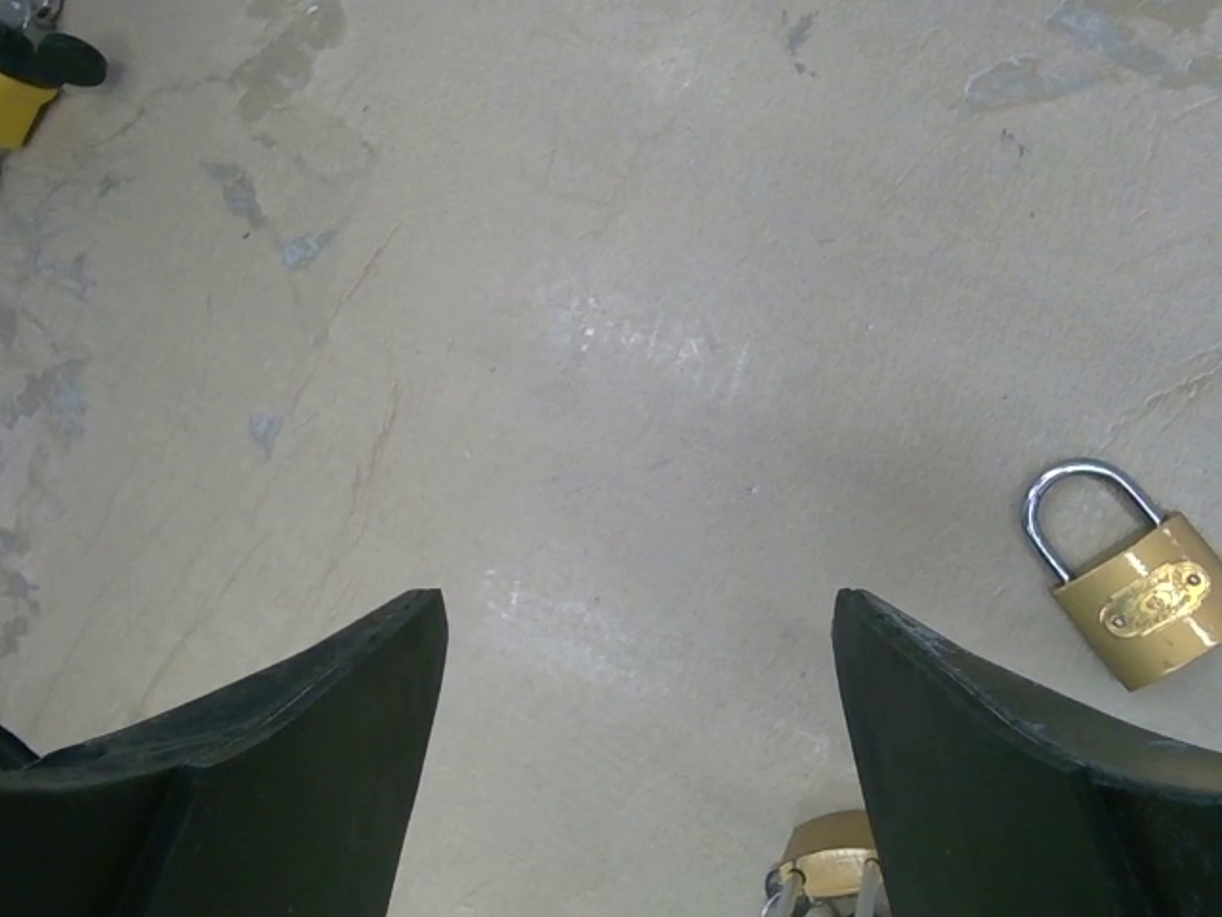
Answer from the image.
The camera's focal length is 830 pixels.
| required jaw opening for the brass padlock located at [1156, 606] (m) | 0.036 |
| camera-to-brass padlock located at [1156, 606] distance (m) | 0.205 |
| the brass padlock located at [1156, 606] maximum length (m) | 0.057 |
